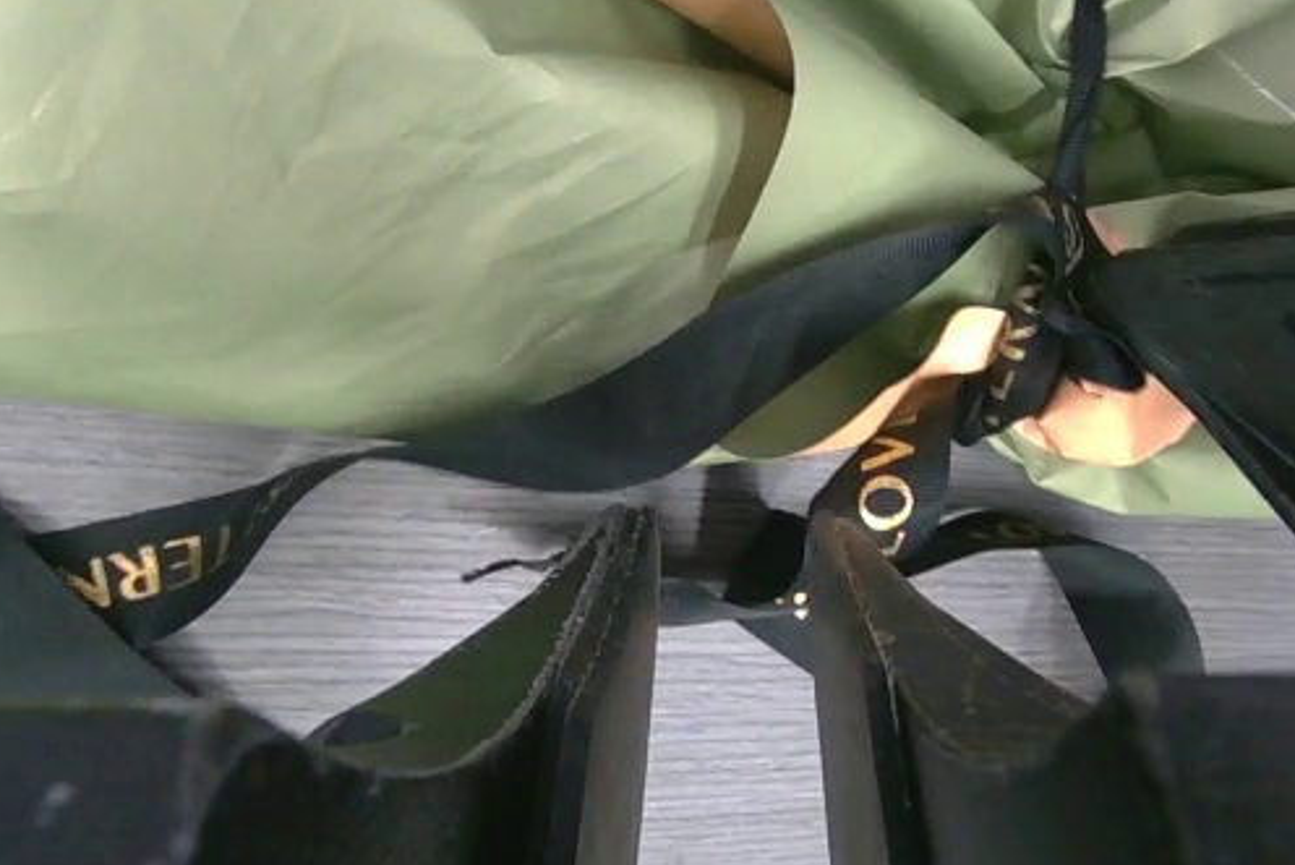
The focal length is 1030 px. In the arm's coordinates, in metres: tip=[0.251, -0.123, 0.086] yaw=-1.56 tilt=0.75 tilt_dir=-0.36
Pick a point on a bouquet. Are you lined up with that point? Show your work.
Bouquet: at (312, 118)
Going straight down, the gripper lands at: (625, 436)
Gap right in the picture ≈ -0.052 m
Gap up in the picture ≈ 0.058 m
Picture right, in the arm's axes = (cos(yaw), sin(yaw)) = (cos(-1.56), sin(-1.56)) = (0.011, -1.000)
Picture up, in the arm's axes = (-sin(yaw), cos(yaw)) = (1.000, 0.011)
Move = gap right × picture right + gap up × picture up = -0.052 × (0.011, -1.000) + 0.058 × (1.000, 0.011) = (0.057, 0.053) m
New position = tip + move = (0.251, -0.123) + (0.057, 0.053) = (0.308, -0.070) m
Distance to move = √(0.057² + 0.053²) = 0.078 m
Lined up (within 0.02 m)? 0.078 ≥ 0.02, so no
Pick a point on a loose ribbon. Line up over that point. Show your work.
Loose ribbon: at (701, 354)
Going straight down, the gripper lands at: (625, 436)
Gap right in the picture ≈ 0.000 m
Gap up in the picture ≈ 0.025 m
Picture right, in the arm's axes = (cos(yaw), sin(yaw)) = (cos(-1.56), sin(-1.56)) = (0.011, -1.000)
Picture up, in the arm's axes = (-sin(yaw), cos(yaw)) = (1.000, 0.011)
Move = gap right × picture right + gap up × picture up = 0.000 × (0.011, -1.000) + 0.025 × (1.000, 0.011) = (0.025, 0.000) m
New position = tip + move = (0.251, -0.123) + (0.025, 0.000) = (0.276, -0.123) m
Distance to move = √(0.025² + 0.000²) = 0.025 m
Lined up to begin with (within 0.02 m)? 0.025 ≥ 0.02, so no
